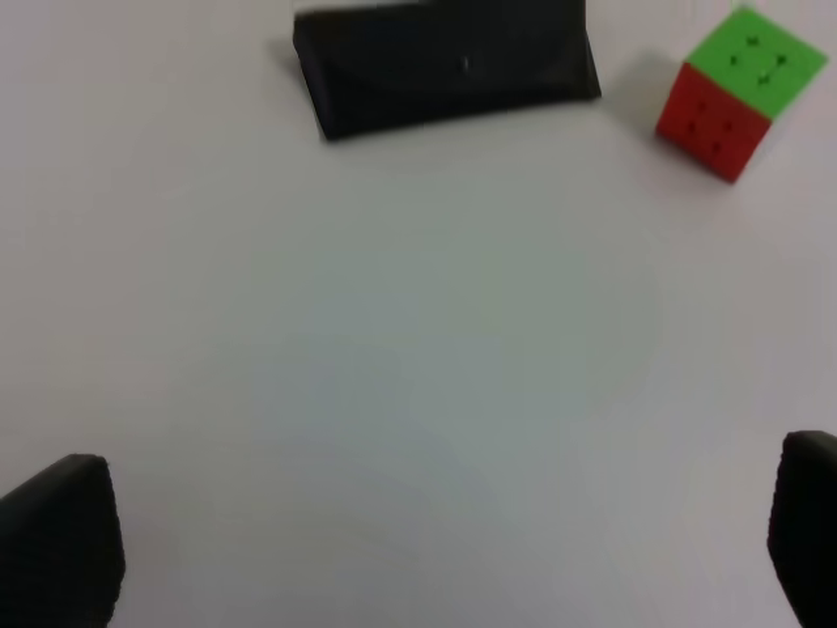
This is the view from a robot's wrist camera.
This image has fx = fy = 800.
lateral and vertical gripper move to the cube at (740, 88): Right by 143 mm and up by 22 mm.
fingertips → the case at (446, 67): 325 mm.
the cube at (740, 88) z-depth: 363 mm.
